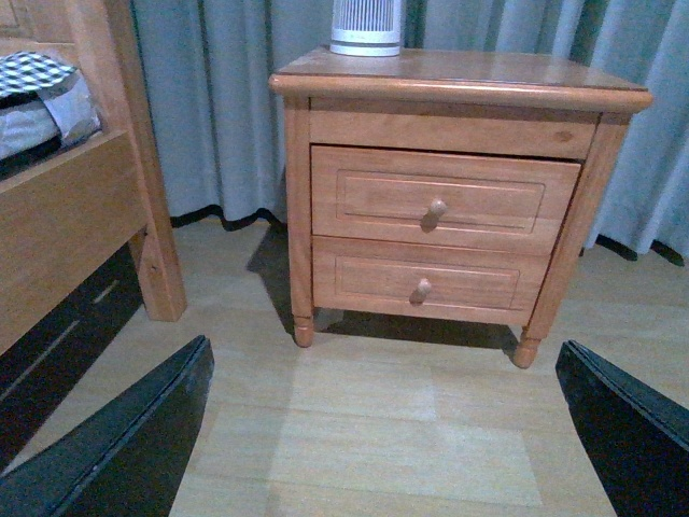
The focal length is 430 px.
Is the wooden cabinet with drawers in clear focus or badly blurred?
In clear focus

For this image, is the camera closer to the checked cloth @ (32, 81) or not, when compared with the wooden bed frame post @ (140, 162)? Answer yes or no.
Yes

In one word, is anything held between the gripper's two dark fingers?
No

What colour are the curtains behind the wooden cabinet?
The curtains are blue-grey.

